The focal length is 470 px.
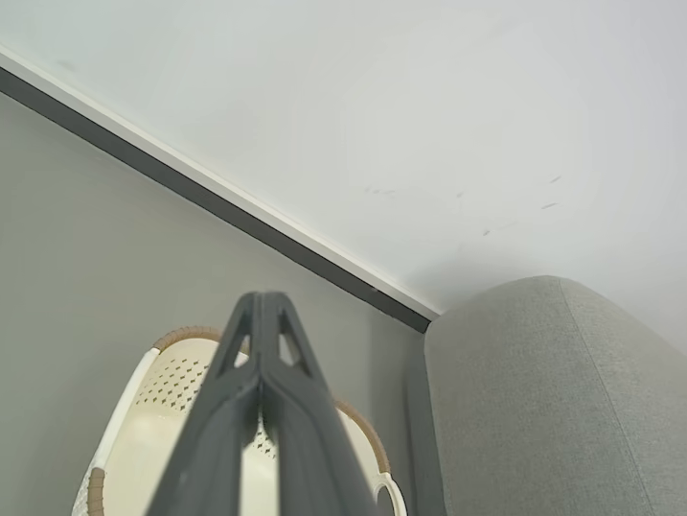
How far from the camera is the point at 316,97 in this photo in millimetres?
669

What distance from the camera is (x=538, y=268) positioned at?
34.25 inches

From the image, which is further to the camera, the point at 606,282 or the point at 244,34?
the point at 606,282

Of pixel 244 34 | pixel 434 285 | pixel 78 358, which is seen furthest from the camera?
pixel 434 285

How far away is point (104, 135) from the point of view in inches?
26.82

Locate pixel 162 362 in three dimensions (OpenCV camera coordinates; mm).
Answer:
(-185, 108, 452)

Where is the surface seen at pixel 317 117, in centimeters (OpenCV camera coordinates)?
(-3.7, -20.2, 68.7)

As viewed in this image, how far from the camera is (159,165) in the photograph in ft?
2.348

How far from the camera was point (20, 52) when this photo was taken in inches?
23.69

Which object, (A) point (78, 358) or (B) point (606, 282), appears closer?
(A) point (78, 358)

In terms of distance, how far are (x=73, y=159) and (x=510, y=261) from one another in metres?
0.739

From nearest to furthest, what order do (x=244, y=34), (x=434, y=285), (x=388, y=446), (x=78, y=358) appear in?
(x=78, y=358) → (x=244, y=34) → (x=388, y=446) → (x=434, y=285)

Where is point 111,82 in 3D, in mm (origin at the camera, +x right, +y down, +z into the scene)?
(-331, -257, 638)

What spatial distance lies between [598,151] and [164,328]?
2.176 feet

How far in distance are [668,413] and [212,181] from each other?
26.40 inches

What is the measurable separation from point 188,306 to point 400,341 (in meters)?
0.438

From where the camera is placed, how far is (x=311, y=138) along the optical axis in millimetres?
707

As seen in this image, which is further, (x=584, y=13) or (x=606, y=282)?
(x=606, y=282)

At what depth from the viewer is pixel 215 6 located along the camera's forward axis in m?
0.588

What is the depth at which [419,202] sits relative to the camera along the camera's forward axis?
30.76 inches

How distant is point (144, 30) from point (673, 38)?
26.14 inches

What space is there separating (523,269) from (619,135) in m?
0.253

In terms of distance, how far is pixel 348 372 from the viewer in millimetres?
789
